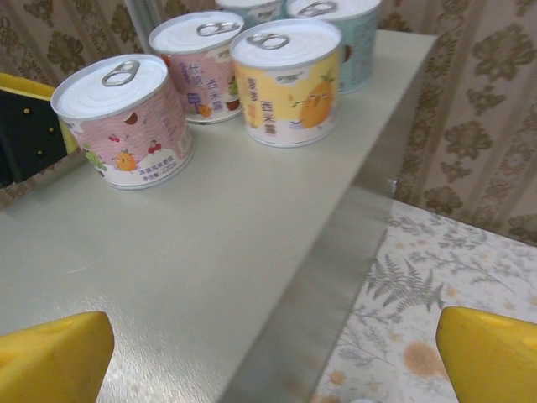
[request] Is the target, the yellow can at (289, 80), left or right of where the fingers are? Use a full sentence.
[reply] To reach the yellow can at (289, 80), the hand has to go right.
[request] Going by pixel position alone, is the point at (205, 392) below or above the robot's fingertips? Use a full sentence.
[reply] In the image, the point at (205, 392) is below the robot's fingertips.
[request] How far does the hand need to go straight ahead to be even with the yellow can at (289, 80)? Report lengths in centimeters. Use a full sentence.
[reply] The yellow can at (289, 80) lies ahead of the gripper tips, along the gripper axis, by 15 cm.
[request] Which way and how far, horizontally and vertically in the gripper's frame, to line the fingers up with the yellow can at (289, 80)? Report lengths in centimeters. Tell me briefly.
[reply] Move 1 cm to the right and 5 cm up.
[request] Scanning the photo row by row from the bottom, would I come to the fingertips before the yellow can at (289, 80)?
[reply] Yes.
